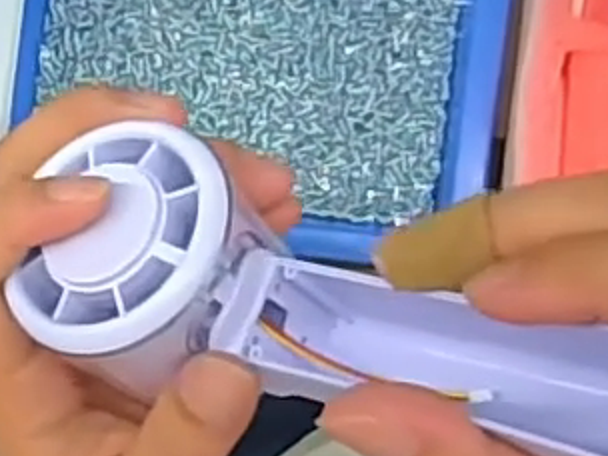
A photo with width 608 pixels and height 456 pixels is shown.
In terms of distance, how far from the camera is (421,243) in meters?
0.225

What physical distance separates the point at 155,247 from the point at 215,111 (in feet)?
0.530

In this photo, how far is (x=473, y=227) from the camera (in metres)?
0.219

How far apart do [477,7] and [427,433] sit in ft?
0.718

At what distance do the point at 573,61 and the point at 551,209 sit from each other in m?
0.165

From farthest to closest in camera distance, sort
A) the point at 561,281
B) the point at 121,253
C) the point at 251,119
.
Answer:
the point at 251,119 > the point at 121,253 > the point at 561,281

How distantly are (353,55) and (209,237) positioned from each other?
7.00 inches

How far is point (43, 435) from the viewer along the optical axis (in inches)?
10.71

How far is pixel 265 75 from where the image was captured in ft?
1.318

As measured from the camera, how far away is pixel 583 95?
1.198 ft

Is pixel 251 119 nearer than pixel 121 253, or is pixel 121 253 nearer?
pixel 121 253

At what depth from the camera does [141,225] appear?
246mm

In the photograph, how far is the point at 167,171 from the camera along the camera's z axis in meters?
0.253

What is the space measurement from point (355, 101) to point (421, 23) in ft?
0.113

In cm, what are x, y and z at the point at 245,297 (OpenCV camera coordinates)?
(-1.3, 1.5, 25.1)

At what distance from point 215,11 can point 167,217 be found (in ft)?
0.567

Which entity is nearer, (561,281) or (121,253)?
(561,281)

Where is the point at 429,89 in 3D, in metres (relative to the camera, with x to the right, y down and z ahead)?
(0.042, -0.047, 0.399)

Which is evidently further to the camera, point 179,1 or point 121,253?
point 179,1

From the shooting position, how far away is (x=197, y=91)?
398mm

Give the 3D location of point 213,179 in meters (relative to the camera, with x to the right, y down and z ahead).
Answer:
(-0.020, -0.011, 0.248)

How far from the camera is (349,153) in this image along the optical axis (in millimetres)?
400

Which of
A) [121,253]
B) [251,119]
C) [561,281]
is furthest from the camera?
[251,119]
